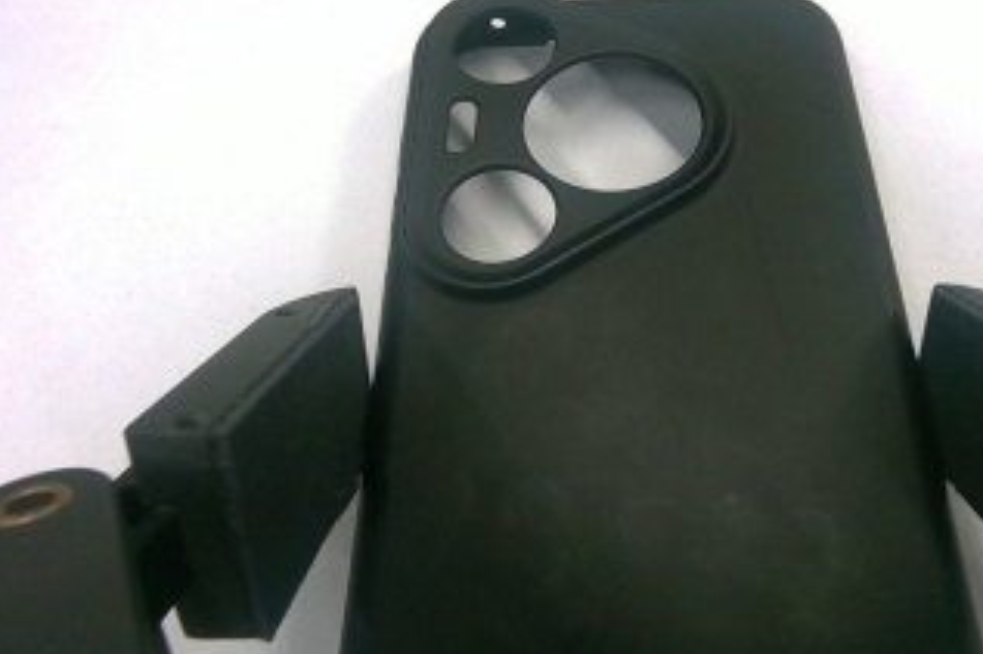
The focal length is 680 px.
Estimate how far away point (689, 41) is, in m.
0.12
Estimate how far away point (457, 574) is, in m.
0.07
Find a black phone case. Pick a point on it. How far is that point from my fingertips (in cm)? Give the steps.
Where the fingertips would meet: at (647, 380), depth ≈ 11.2 cm
Black phone case: at (655, 540), depth ≈ 7.6 cm
Forward = object depth − fingertip depth = 7.6 − 11.2 = -3.6 cm
Right of the fingertips ≈ -0.2 cm
Down from the fingertips ≈ 1.6 cm
Distance = √(forward² + right² + down²) = √((-3.6)² + (-0.2)² + 1.6²) = 3.9 cm
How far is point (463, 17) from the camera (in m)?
0.12
